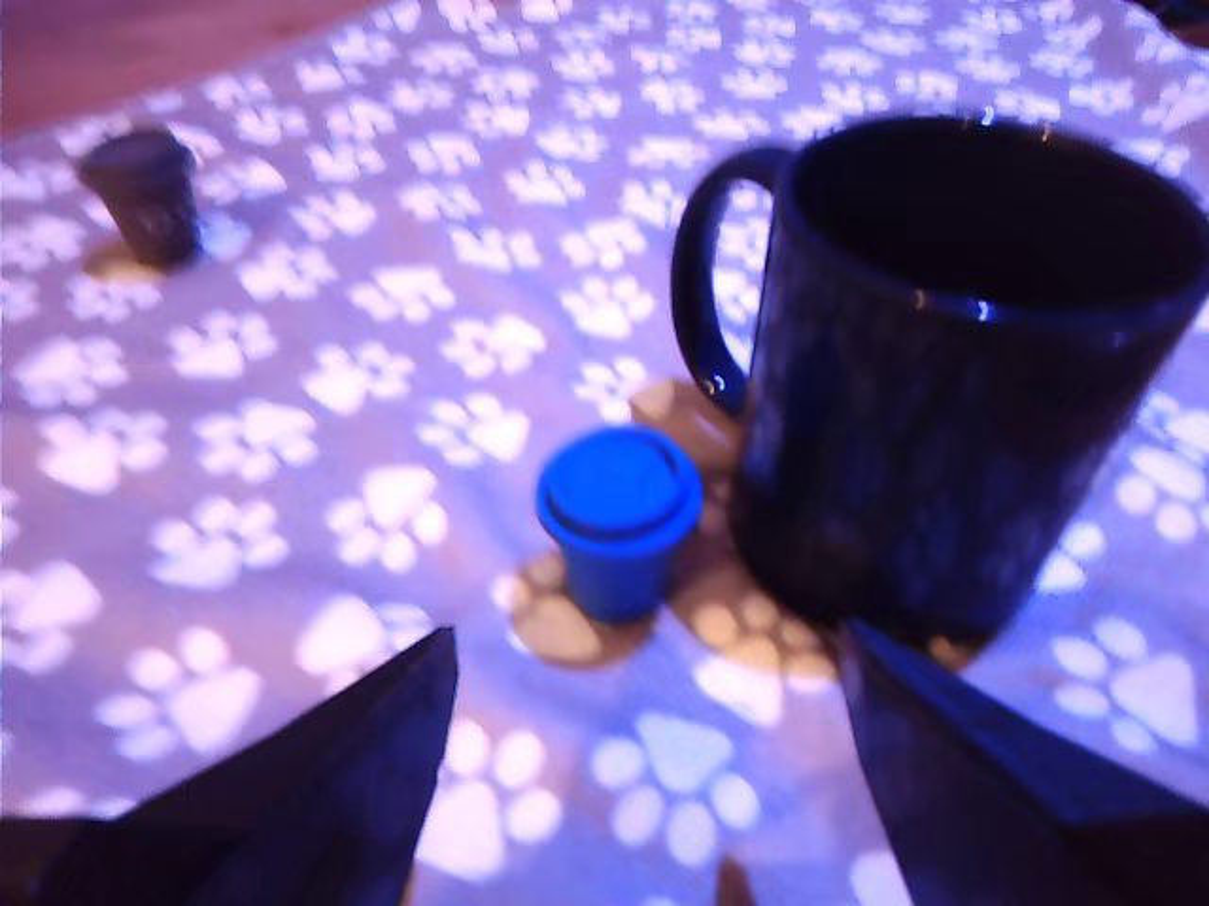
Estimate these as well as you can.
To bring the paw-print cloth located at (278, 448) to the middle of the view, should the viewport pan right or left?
left
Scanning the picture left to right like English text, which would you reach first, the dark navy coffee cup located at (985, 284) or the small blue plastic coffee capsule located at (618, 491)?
the small blue plastic coffee capsule
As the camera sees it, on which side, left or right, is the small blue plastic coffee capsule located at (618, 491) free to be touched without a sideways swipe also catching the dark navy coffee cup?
left
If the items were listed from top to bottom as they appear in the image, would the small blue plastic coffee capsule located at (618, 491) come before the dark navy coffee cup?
no
